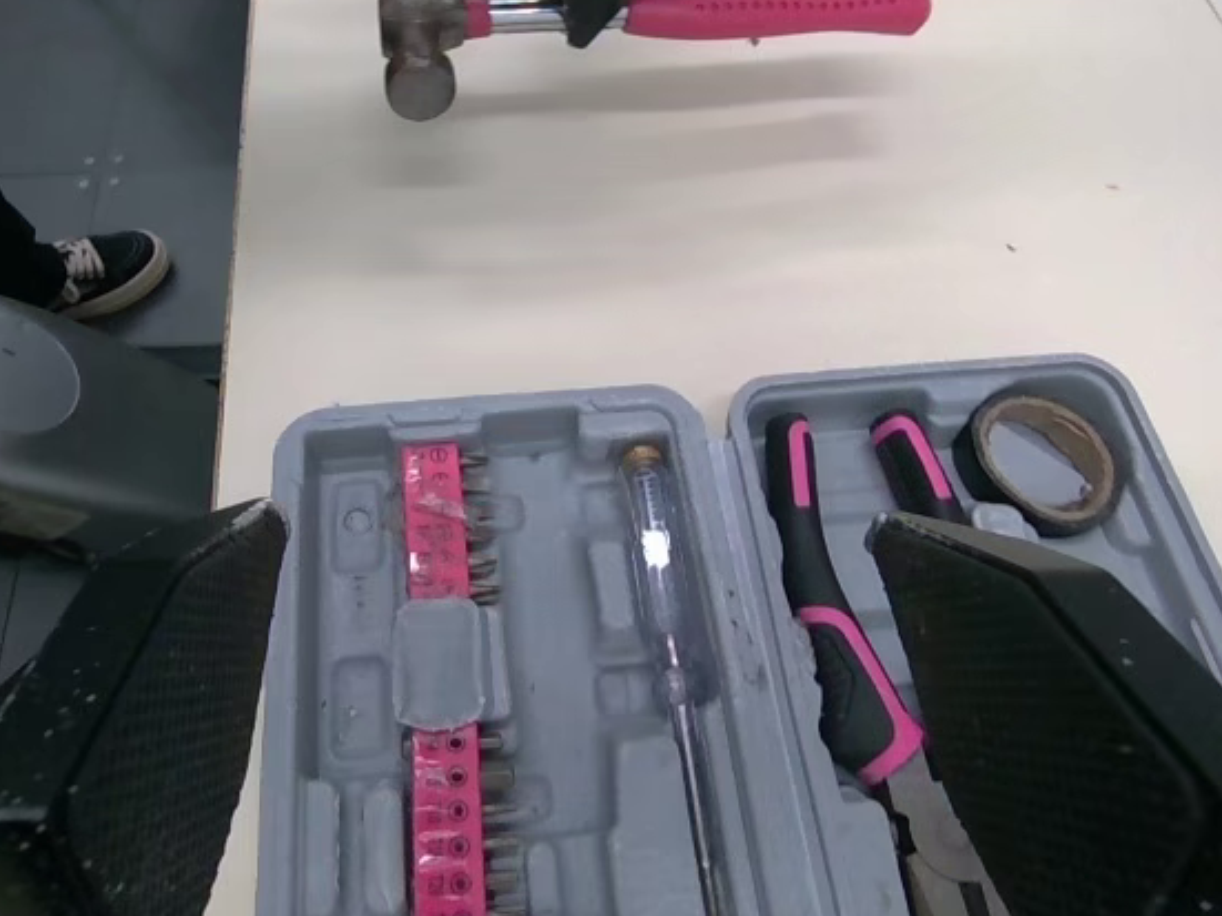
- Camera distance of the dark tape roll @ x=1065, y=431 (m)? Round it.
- Maybe 0.25 meters.
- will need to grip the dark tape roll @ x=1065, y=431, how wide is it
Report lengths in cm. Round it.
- Just about 5 centimeters.
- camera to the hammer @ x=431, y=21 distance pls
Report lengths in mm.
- 266 millimeters or so.
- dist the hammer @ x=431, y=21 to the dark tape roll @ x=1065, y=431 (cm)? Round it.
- My estimate is 23 centimeters.
